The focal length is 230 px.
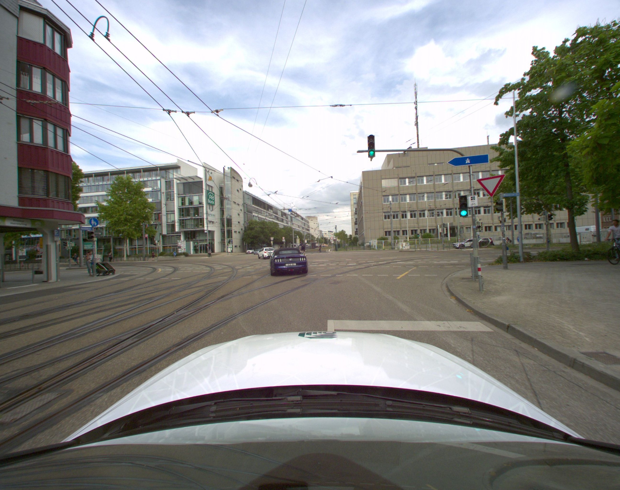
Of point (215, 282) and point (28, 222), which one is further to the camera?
point (28, 222)

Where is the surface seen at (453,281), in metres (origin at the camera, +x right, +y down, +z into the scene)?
(4.95, 1.31, 8.27)

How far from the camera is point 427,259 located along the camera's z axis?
17000 mm

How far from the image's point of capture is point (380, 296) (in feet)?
21.4

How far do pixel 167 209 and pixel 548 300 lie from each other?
79.3 m

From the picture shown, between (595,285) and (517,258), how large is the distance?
342 inches

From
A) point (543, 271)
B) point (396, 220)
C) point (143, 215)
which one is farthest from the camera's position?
point (396, 220)

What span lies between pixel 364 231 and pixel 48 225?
60727 mm

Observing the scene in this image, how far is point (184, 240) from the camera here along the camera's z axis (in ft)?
192

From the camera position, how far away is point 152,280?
1181 cm

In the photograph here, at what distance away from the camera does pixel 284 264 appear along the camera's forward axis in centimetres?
1083

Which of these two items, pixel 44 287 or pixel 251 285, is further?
pixel 44 287

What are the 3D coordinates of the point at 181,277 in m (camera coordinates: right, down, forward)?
(-7.08, 1.77, 12.39)

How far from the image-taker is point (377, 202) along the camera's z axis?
2563 inches

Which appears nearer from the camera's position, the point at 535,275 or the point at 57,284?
the point at 535,275

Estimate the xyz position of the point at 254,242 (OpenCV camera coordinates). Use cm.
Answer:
(-1905, -33, 7365)

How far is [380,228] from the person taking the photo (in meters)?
64.9

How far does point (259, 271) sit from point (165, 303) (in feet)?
24.5

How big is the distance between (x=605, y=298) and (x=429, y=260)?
11.8 m

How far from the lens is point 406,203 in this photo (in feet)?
210

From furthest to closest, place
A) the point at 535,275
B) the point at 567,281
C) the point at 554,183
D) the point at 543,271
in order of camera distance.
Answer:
1. the point at 554,183
2. the point at 543,271
3. the point at 535,275
4. the point at 567,281

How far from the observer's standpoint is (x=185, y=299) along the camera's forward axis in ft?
22.0

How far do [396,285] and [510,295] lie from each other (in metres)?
3.06
